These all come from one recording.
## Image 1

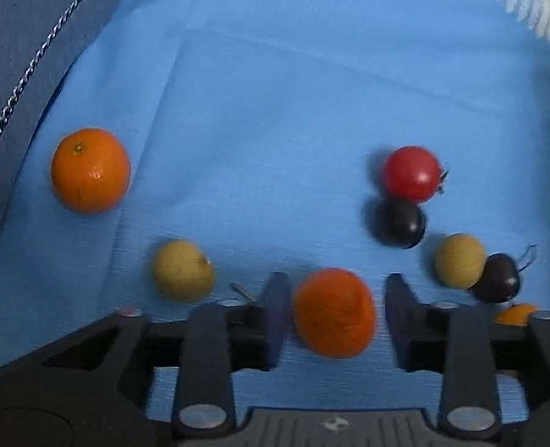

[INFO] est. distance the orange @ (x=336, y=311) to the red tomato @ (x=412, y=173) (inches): 3.5
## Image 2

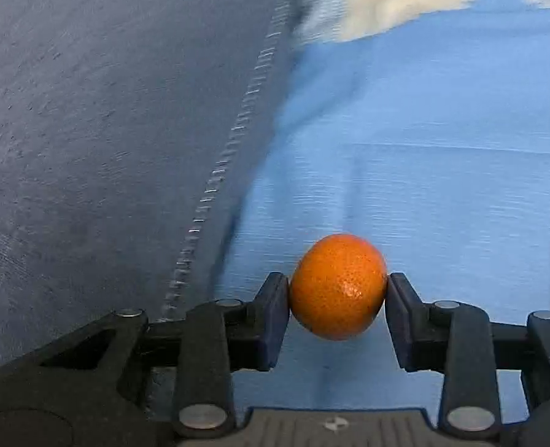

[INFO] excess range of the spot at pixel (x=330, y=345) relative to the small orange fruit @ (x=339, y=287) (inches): 3.1
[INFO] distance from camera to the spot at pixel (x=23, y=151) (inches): 5.3
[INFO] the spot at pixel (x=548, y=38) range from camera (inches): 11.5
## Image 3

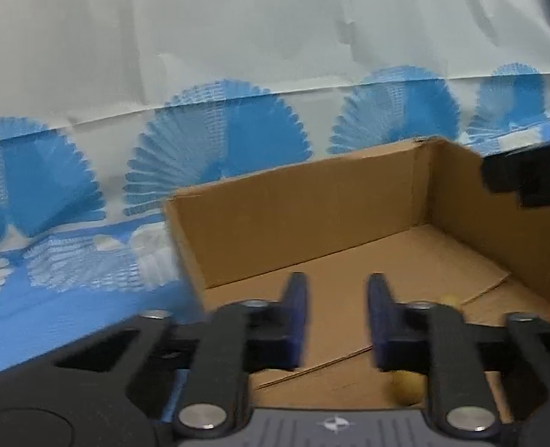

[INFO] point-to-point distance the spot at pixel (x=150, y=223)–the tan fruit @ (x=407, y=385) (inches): 16.0
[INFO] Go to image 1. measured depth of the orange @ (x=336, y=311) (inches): 7.3
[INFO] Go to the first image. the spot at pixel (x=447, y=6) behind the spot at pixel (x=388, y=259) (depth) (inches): 3.3
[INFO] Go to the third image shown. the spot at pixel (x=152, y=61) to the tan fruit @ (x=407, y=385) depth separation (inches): 10.1
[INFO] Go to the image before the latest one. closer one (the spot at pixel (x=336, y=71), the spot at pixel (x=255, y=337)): spot at pixel (x=255, y=337)
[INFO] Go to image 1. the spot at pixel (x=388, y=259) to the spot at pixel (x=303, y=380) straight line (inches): 3.0
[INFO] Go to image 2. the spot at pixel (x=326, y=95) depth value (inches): 12.1
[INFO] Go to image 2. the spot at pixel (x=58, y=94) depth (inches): 5.8
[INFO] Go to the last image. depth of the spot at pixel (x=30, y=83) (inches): 19.2
